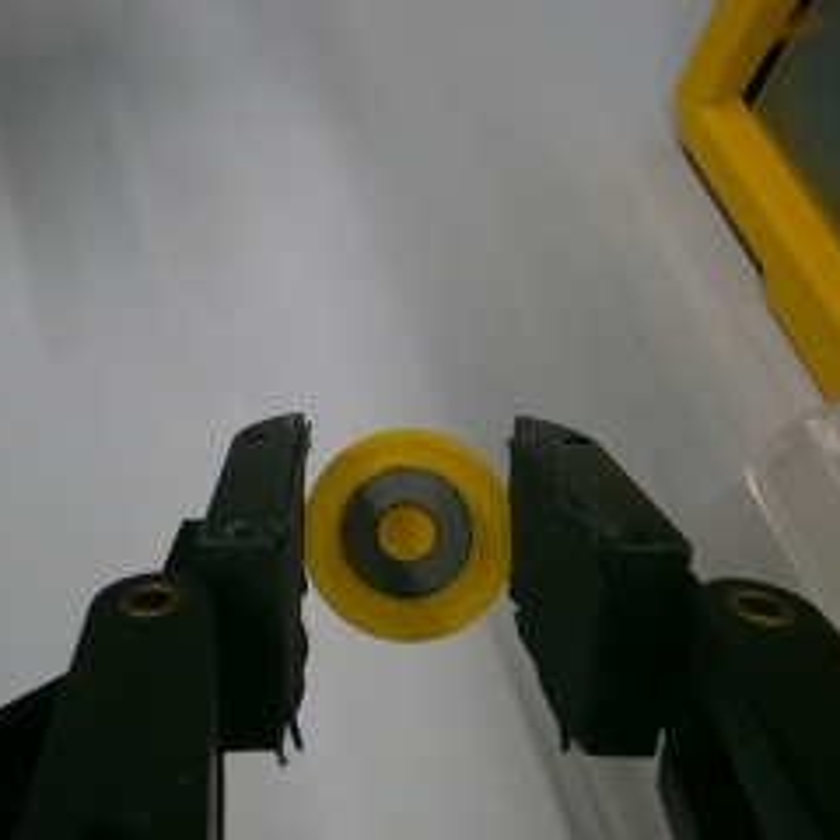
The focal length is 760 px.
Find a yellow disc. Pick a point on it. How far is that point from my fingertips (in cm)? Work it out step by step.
Where the fingertips would meet: pixel (391, 464), depth: about 11.2 cm
Yellow disc: pixel (407, 449), depth: about 8.7 cm
Ahead = object depth - fingertip depth = 8.7 - 11.2 = -2.5 cm
Right of the fingertips: about 0.0 cm
Down from the fingertips: about -0.3 cm
Straight-line distance = sqrt(ahead^2 + right^2 + down^2) = sqrt((-2.5)^2 + 0.0^2 + (-0.3)^2) = 2.5 cm
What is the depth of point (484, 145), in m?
0.283
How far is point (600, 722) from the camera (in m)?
0.073
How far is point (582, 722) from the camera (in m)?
0.074
